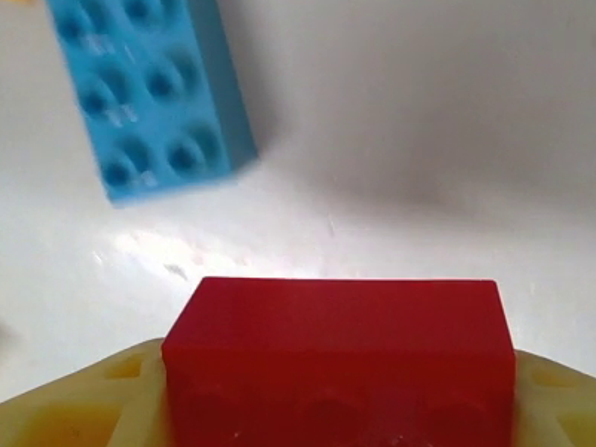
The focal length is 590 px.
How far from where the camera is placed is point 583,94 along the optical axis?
124mm

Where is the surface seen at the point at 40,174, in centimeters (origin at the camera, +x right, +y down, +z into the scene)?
(-6.9, -1.4, 16.1)

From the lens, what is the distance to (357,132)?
13.8cm

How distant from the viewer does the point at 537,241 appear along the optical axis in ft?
0.448

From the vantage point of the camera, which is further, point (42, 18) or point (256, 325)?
point (42, 18)

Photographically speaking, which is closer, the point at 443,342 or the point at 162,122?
the point at 443,342

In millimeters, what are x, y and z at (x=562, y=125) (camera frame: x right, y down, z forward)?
(60, -22, 127)

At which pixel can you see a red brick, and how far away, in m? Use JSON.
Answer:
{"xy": [339, 372], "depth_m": 0.079}

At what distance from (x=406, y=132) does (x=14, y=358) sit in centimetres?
13.3

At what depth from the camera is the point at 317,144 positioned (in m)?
0.141

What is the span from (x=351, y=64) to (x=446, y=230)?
0.046 m

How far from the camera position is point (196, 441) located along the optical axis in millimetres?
74

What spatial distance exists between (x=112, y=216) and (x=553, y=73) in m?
0.117

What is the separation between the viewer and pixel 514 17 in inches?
4.83

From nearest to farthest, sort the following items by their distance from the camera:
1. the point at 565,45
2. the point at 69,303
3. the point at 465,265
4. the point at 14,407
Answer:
the point at 14,407, the point at 565,45, the point at 465,265, the point at 69,303

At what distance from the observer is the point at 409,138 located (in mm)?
136

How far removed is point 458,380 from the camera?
0.253 feet

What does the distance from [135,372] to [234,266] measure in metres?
0.072
